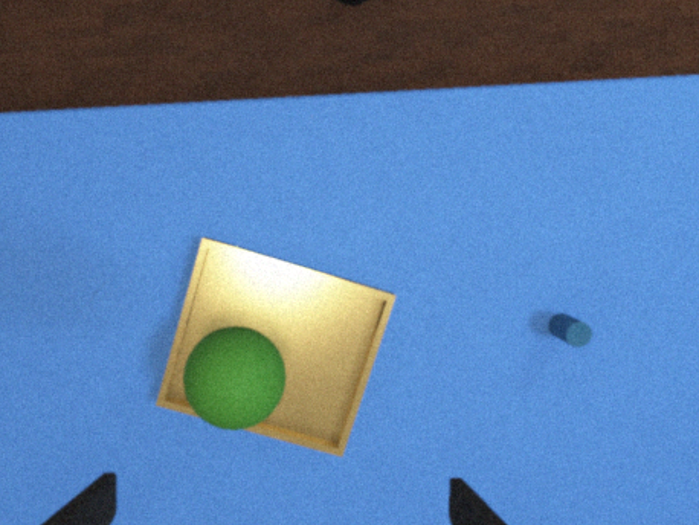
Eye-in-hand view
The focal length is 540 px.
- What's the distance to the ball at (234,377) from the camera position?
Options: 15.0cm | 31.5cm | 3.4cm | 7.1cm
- 31.5cm
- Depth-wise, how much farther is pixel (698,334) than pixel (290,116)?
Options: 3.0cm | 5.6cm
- 5.6cm
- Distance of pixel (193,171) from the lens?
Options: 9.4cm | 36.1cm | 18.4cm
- 36.1cm
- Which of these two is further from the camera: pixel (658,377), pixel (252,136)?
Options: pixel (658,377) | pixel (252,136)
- pixel (658,377)
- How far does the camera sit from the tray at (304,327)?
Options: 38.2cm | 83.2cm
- 38.2cm
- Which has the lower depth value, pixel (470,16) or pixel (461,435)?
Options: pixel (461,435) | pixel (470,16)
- pixel (461,435)
